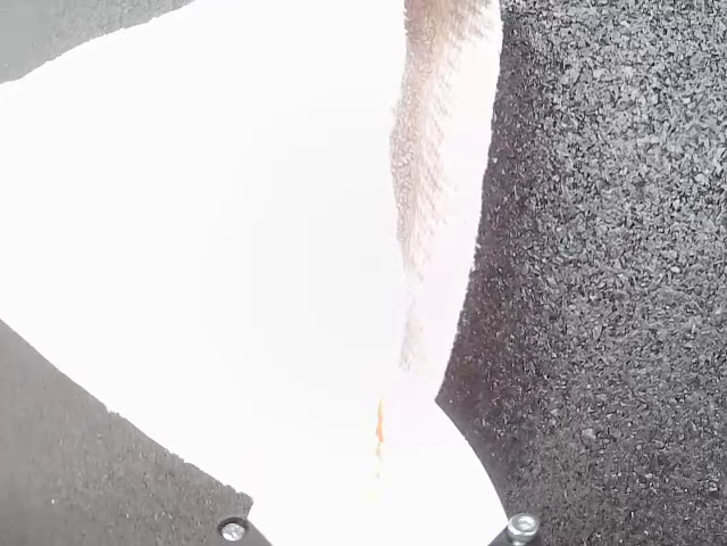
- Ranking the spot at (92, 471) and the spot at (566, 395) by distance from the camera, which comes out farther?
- The spot at (92, 471) is further.
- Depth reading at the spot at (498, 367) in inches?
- Maybe 5.4in.
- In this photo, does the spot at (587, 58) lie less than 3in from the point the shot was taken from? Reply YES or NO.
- NO
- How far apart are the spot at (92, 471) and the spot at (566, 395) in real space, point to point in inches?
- About 8.3in apart.
